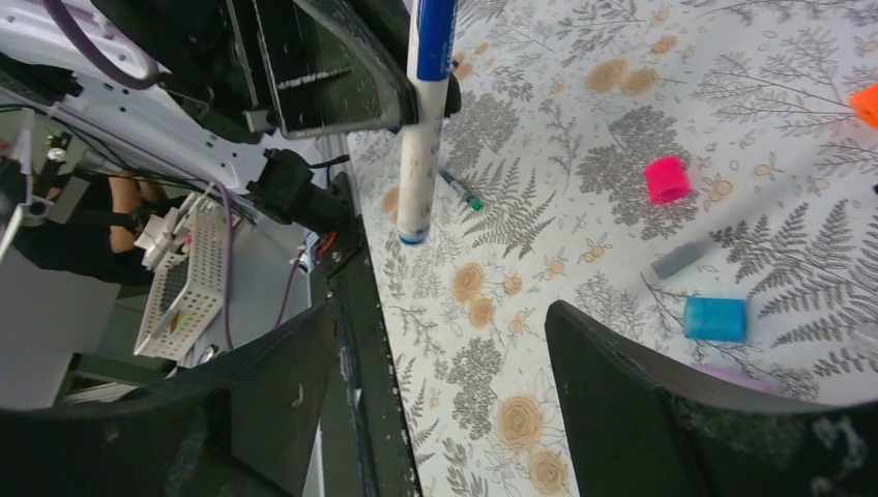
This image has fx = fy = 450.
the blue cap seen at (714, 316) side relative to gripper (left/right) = right
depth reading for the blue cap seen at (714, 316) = 265 mm
